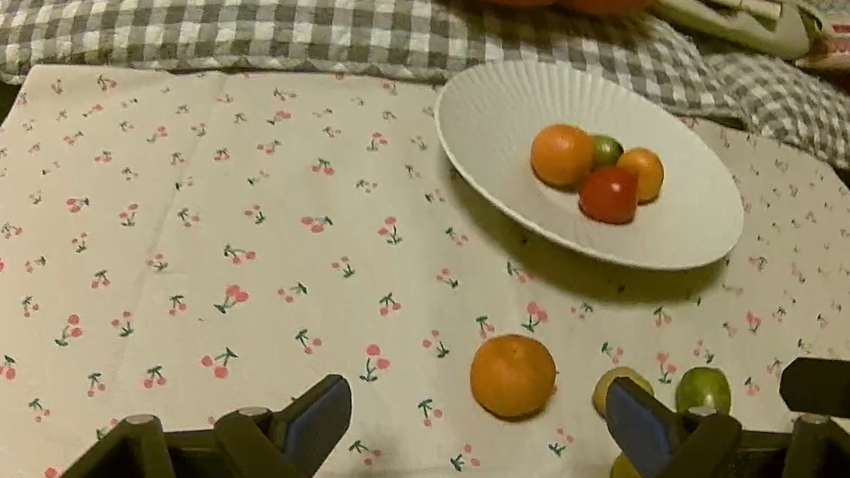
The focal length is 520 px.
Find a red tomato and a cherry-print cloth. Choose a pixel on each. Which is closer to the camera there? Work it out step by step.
Red tomato: at (609, 192), depth ≈ 31.1 cm
Cherry-print cloth: at (174, 248), depth ≈ 23.9 cm
Compare the depths: 23.9 < 31.1
Closer: cherry-print cloth
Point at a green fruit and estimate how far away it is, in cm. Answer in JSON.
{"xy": [702, 386], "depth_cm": 23.4}
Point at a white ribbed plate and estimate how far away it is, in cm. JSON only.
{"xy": [493, 107], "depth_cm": 34.6}
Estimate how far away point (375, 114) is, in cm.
34.7
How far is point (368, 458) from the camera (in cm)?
19.6
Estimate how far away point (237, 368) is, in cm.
20.7
